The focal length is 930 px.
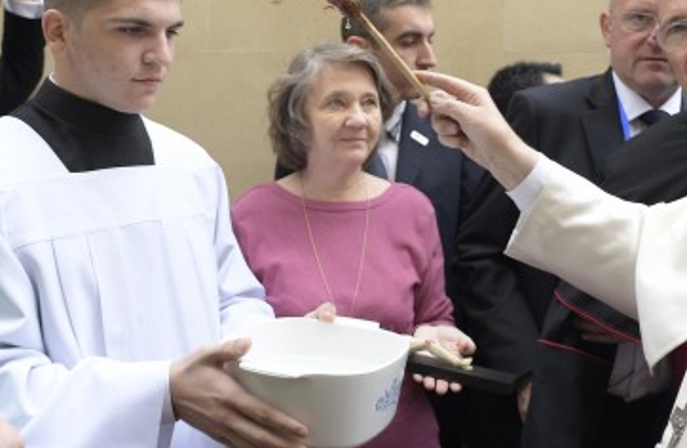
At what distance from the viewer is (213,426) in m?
1.99

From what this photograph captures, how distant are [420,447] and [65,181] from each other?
4.54ft

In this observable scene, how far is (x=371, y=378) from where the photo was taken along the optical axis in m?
2.03

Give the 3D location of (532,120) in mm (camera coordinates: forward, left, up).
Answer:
(3382, -690, 379)

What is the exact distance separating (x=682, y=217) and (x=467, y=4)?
2680 mm

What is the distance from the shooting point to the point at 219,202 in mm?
2637

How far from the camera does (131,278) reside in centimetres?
229

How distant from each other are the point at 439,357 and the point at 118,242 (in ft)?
2.78

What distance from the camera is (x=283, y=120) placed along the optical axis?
10.4ft

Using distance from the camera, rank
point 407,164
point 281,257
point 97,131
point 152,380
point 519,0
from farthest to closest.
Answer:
point 519,0 > point 407,164 > point 281,257 > point 97,131 > point 152,380

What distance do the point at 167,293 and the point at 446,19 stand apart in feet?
9.33

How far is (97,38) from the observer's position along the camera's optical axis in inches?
90.6

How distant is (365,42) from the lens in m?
3.38

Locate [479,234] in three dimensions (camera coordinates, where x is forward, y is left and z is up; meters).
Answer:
(3.34, -0.48, -0.04)

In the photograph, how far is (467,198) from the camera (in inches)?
142

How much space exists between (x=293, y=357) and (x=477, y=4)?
285 cm

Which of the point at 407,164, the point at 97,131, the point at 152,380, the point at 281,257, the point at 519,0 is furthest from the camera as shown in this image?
the point at 519,0

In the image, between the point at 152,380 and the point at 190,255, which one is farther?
the point at 190,255

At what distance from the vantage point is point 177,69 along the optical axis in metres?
4.77

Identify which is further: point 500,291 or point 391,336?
point 500,291

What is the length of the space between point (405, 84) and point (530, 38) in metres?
2.14

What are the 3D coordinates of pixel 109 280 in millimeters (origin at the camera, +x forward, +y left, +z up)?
(2254, 565, -133)

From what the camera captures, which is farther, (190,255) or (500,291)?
(500,291)
